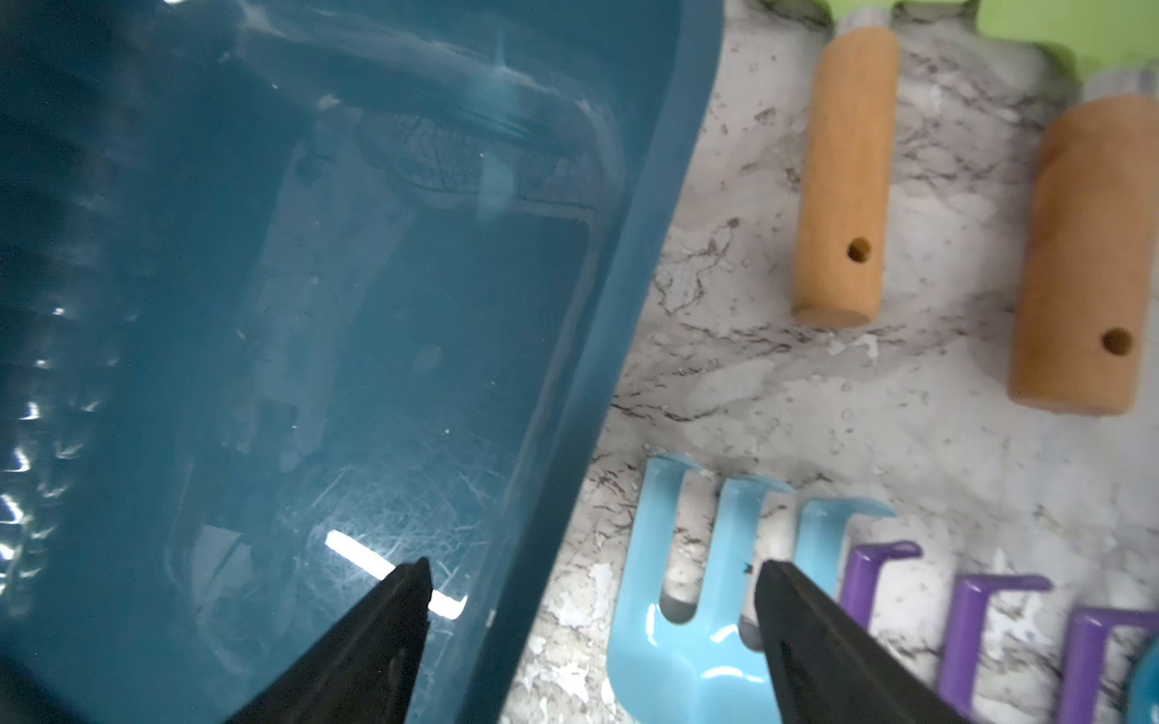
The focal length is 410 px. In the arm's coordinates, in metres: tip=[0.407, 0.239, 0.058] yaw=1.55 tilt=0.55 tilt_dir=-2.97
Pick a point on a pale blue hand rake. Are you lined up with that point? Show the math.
Pale blue hand rake: pixel (707, 595)
Going straight down, the gripper lands at: (600, 525)
Offset right in the image ≈ 0.035 m
Offset up in the image ≈ -0.017 m
Image right, in the arm's axes = (cos(yaw), sin(yaw)) = (cos(1.55), sin(1.55)) = (0.021, 1.000)
Image up, in the arm's axes = (-sin(yaw), cos(yaw)) = (-1.000, 0.021)
Move = offset right × image right + offset up × image up = 0.035 × (0.021, 1.000) + (-0.017) × (-1.000, 0.021) = (0.018, 0.035) m
New position = tip + move = (0.407, 0.239) + (0.018, 0.035) = (0.425, 0.274) m
Distance to move = √(0.018² + 0.035²) = 0.039 m
Lined up (within 0.02 m)? 0.039 ≥ 0.02, so no
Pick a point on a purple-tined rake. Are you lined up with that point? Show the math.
Purple-tined rake: pixel (979, 625)
Going straight down, the gripper lands at: (600, 525)
Offset right in the image ≈ 0.116 m
Offset up in the image ≈ -0.022 m
Image right, in the arm's axes = (cos(yaw), sin(yaw)) = (cos(1.55), sin(1.55)) = (0.021, 1.000)
Image up, in the arm's axes = (-sin(yaw), cos(yaw)) = (-1.000, 0.021)
Move = offset right × image right + offset up × image up = 0.116 × (0.021, 1.000) + (-0.022) × (-1.000, 0.021) = (0.024, 0.116) m
New position = tip + move = (0.407, 0.239) + (0.024, 0.116) = (0.431, 0.355) m
Distance to move = √(0.024² + 0.116²) = 0.118 m
Lined up (within 0.02 m)? 0.118 ≥ 0.02, so no
